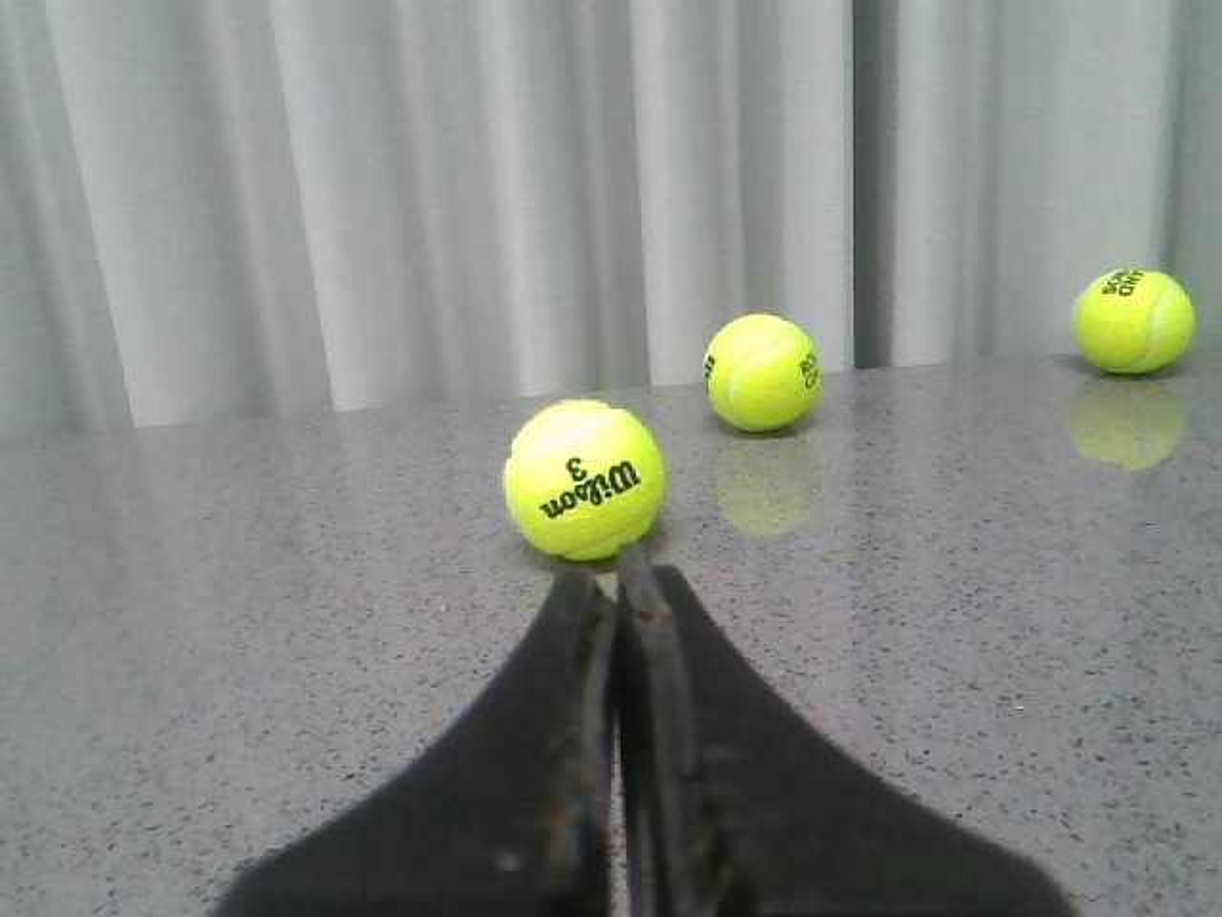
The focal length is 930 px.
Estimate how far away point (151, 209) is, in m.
0.630
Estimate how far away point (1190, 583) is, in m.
0.341
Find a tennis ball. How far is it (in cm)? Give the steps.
Position in the image: (587, 467)
Edges: (505, 479), (665, 479)
Size in pixels = 665 − 505 = 160 px
Physical size ≈ 6.7 cm
Depth = focal length × physical size / size in pixels = 930 × 6.7 / 160 = 38.9 cm
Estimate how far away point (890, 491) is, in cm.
44.8
